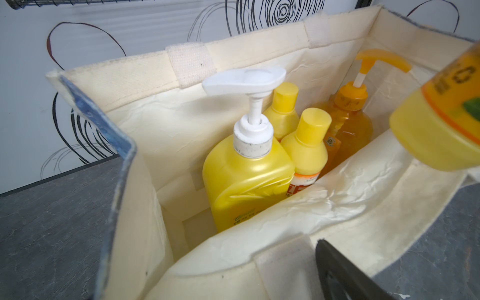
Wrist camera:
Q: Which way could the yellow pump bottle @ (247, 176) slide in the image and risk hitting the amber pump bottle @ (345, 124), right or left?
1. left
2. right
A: 2
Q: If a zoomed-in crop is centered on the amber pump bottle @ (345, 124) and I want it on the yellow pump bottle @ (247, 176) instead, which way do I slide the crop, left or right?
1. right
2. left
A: 2
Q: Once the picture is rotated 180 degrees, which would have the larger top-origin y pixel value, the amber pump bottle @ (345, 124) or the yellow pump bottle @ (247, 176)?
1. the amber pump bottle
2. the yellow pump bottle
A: 1
